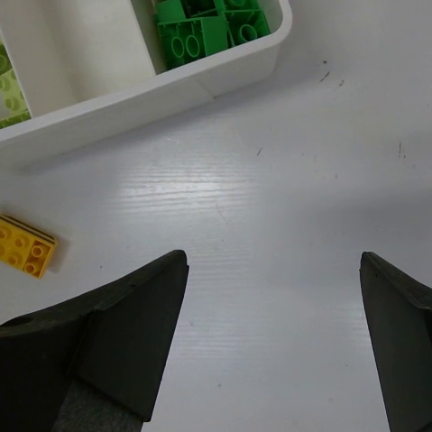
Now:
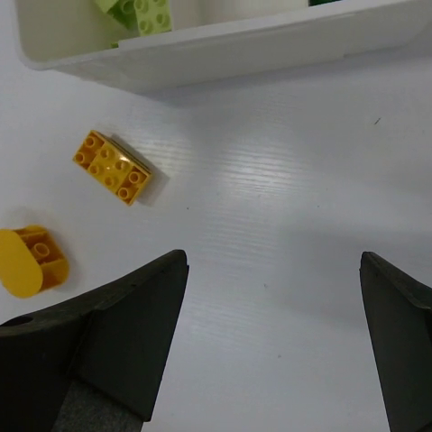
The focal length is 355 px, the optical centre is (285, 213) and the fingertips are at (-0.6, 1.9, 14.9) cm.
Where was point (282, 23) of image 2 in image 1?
[130, 97]
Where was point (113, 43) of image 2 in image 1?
out of view
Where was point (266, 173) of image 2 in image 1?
[169, 219]
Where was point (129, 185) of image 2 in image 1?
[34, 260]
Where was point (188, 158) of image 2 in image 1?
[87, 220]
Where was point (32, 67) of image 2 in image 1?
out of view
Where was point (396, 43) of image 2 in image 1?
[259, 79]
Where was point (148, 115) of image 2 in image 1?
[35, 188]
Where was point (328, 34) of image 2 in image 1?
[184, 91]
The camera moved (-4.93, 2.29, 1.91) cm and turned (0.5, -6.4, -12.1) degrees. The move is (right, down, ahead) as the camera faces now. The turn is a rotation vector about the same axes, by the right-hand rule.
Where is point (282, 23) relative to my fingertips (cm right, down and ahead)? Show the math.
Same point in image 1: (130, 97)
Lens distortion: small
With the camera's turn undone = (130, 97) rotated by (-0.5, 6.4, 12.1) degrees = (201, 80)
Parallax in x = 201 - 282 = -81 px
Pixels from centre = 201 - 285 = -84 px
Depth = (focal length * move right - pixels from centre * move ahead) / parallax = (355 * (-4.93) - (-84) * 1.91) / (-81) = (-1750.15 - (-160.44)) / (-81) = -1589.71 / (-81) = 19.6 cm
Right of the camera = (x - centre x) * depth / focal length = (282 - 285) * 19.6 / 355 = -0.2 cm
Down from the camera = (y - centre y) * depth / focal length = (23 - 213) * 19.6 / 355 = -10.5 cm
Offset = (right, down, depth) - fingertips = (-0.2, -10.5, 19.6) - (-0.6, 1.9, 14.9) = (0.4, -12.4, 4.7) cm
Is that point where the fingertips would close? no
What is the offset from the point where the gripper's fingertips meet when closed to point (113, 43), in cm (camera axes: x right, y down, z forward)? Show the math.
Same point in image 1: out of view, so can't triangulate
Estimated depth ~ 27.0 cm
Right of the camera ~ -13.3 cm
Down from the camera ~ -13.1 cm
Offset = (right, down, depth) - fingertips = (-13.3, -13.1, 27.0) - (-0.6, 1.9, 14.9) = (-12.7, -15.0, 12.1) cm
Is that point where the fingertips would close? no
